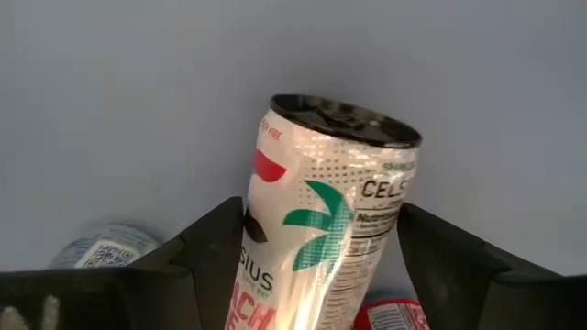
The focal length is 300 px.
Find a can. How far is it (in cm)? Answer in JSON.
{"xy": [337, 151], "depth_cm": 7.7}
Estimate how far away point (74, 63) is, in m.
0.12
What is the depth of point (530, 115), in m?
0.14
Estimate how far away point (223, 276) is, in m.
0.08
